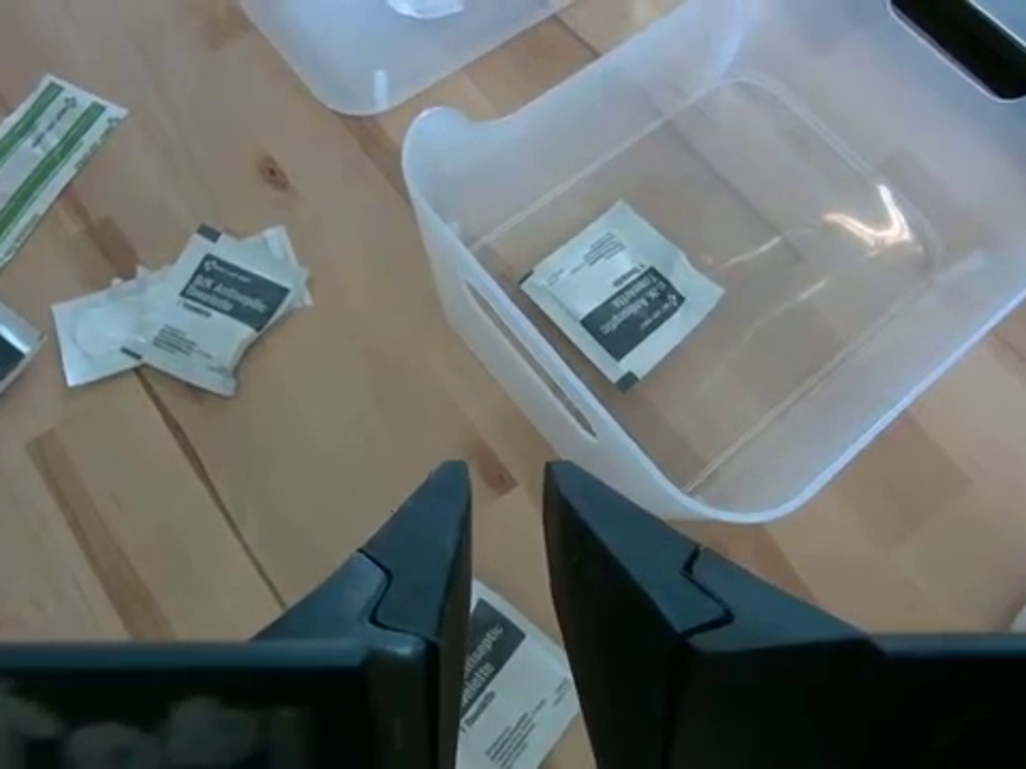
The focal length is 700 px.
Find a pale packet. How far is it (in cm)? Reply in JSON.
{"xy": [234, 287], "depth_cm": 25.7}
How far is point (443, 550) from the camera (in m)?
0.075
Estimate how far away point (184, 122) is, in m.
0.284
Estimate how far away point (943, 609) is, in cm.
23.2
